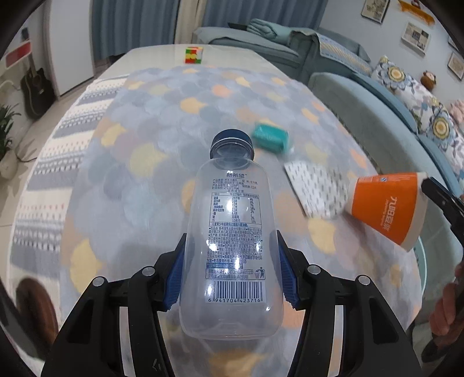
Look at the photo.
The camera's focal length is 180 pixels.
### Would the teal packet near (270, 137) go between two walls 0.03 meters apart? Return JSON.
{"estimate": false}

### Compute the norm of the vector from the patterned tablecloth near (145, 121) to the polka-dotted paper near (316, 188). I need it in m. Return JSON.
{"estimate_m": 0.281}

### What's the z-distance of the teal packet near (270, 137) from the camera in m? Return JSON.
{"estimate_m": 0.241}

